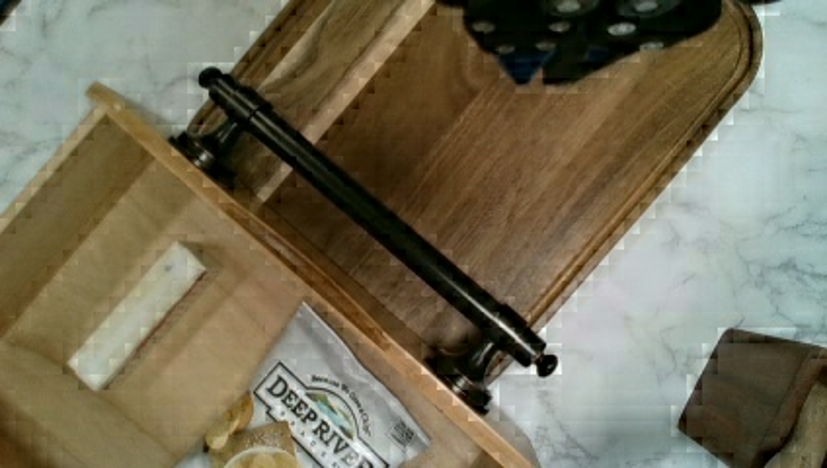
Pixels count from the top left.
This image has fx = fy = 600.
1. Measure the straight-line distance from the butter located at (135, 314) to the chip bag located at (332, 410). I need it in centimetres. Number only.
15.4
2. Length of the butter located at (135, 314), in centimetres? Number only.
11.8
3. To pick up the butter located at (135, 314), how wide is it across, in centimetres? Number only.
2.9
